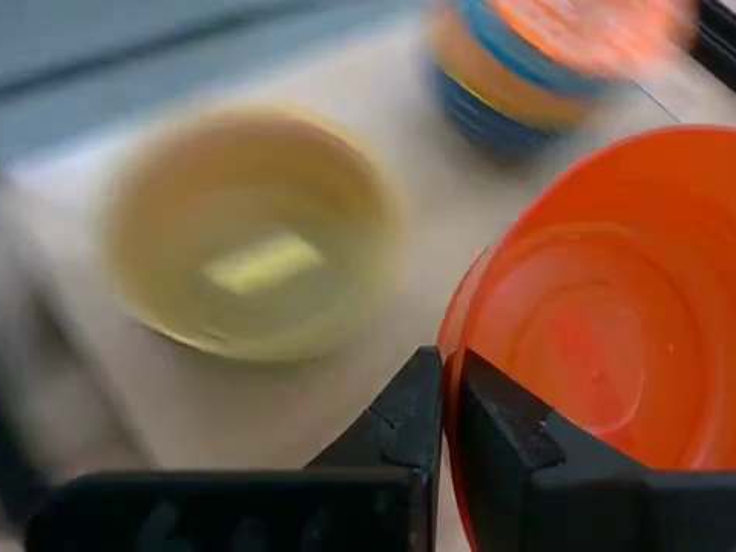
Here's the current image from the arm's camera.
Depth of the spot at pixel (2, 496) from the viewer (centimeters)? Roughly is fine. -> 22 cm
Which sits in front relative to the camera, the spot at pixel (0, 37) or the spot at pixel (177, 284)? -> the spot at pixel (177, 284)
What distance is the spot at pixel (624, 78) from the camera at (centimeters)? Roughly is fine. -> 23 cm
